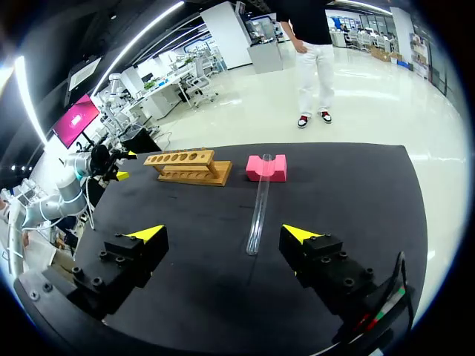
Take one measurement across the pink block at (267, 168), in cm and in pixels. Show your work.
Actual size ≈ 8.1 cm
Opposite edges: (246, 168), (286, 168)
Size in pixels = 286 - 246 = 40 px
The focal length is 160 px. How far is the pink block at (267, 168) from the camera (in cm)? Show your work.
Distance = focal length · actual size / size in pixels = 160 · 8.1 / 40 = 32.4 cm
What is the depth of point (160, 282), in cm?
25.5
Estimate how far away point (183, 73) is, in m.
3.018
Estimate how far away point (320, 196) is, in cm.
25.9
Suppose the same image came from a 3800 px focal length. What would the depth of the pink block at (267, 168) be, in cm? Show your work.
Distance = focal length · actual size / size in pixels = 3800 · 8.1 / 40 = 769.5 cm
